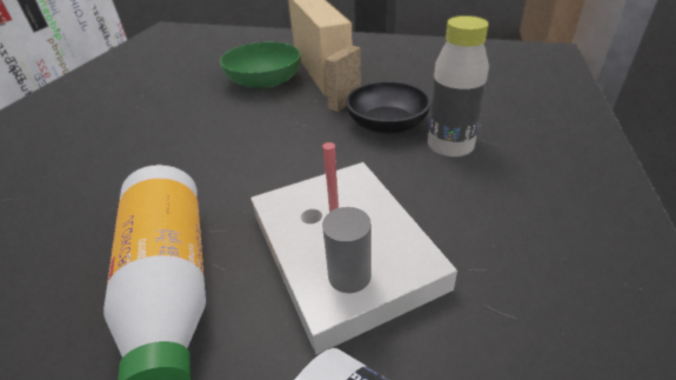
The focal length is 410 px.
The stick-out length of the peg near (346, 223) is 4 cm.
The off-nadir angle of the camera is 50°.
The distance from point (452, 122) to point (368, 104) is 11 cm.
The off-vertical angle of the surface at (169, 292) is 51°.
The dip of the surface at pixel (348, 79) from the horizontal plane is 90°.
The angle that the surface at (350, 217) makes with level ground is 0°.
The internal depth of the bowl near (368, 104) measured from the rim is 2 cm.
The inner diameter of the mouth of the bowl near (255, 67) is 9 cm.
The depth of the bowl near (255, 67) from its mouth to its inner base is 3 cm.
